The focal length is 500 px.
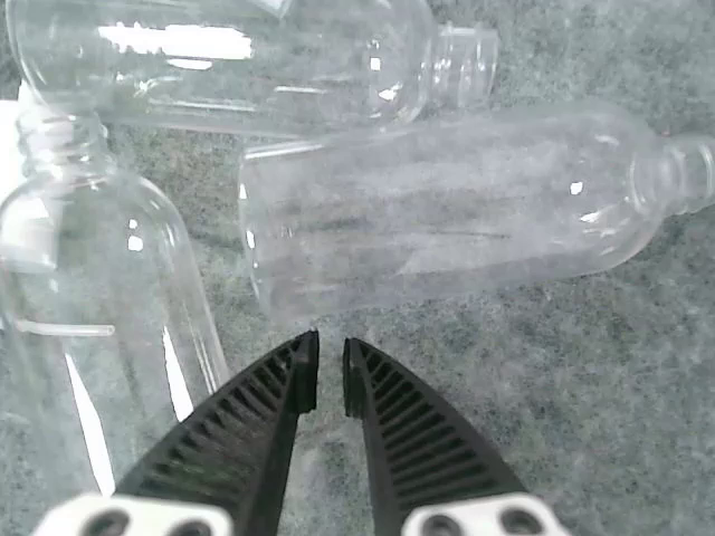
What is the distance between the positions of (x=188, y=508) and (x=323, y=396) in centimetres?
6.5

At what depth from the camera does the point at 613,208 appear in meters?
0.140

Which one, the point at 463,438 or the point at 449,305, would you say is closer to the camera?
the point at 463,438

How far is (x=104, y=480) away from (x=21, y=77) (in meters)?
0.118

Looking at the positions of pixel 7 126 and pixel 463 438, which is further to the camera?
pixel 7 126

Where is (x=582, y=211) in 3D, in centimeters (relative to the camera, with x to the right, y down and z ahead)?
(5.9, -1.6, 14.0)

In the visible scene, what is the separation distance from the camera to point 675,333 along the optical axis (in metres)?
0.135

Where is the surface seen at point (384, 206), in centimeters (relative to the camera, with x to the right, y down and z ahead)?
(0.4, -1.8, 14.1)

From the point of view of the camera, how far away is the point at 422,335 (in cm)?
13.6

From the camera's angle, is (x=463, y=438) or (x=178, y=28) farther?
(x=178, y=28)

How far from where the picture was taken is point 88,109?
0.482 feet

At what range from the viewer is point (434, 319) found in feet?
0.449

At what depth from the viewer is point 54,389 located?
136 mm

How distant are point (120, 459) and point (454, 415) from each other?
0.302 feet

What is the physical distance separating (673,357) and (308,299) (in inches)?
3.87

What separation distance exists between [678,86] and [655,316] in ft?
0.222

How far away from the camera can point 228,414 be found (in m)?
0.099

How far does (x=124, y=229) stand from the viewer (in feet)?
0.465

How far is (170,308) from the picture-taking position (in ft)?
0.453

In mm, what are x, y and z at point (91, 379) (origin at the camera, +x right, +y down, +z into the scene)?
(-75, 30, 136)

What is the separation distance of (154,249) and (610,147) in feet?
0.430
